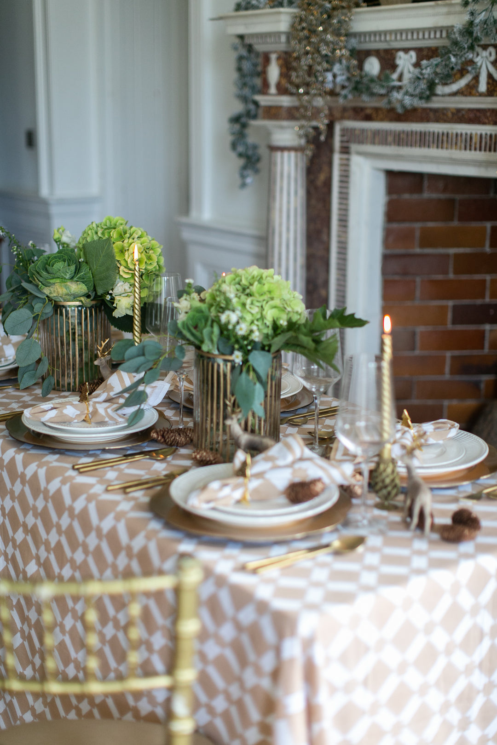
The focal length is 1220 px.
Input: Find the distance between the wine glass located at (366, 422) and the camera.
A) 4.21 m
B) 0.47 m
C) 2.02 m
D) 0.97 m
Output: C
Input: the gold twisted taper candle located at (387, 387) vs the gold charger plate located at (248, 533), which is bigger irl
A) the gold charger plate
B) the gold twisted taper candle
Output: A
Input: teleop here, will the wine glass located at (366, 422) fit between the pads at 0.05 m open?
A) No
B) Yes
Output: A
